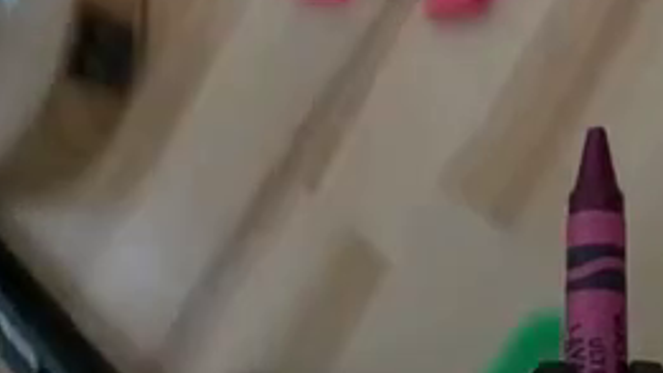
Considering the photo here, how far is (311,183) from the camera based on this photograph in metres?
0.29

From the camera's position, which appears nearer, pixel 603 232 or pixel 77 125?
pixel 603 232

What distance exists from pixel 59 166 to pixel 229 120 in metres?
0.08

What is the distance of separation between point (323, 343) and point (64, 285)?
131 mm

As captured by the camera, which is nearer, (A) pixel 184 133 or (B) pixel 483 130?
(B) pixel 483 130

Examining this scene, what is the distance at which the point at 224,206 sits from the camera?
312 mm

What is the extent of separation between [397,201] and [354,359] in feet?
0.17

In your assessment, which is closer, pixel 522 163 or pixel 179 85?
pixel 522 163

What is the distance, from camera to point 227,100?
1.050ft

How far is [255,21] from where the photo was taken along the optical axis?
318mm

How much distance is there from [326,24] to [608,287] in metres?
0.21

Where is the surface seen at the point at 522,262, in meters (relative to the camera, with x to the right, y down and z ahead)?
(0.055, 0.022, 0.236)

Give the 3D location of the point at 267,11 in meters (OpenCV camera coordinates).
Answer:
(-0.021, -0.062, 0.315)

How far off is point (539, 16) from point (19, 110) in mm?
194

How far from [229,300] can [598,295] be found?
0.712 ft

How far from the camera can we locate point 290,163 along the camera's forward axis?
296 millimetres

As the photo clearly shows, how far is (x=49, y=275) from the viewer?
0.36 metres

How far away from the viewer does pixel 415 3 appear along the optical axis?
0.28 m

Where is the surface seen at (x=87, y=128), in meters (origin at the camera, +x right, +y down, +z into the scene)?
(-0.090, -0.021, 0.348)

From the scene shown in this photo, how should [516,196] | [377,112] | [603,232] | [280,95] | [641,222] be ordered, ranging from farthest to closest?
[280,95] > [377,112] > [516,196] > [641,222] > [603,232]

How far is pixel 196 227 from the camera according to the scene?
318 mm

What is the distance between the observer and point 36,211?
374mm

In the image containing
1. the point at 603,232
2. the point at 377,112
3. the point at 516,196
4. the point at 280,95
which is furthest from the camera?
the point at 280,95
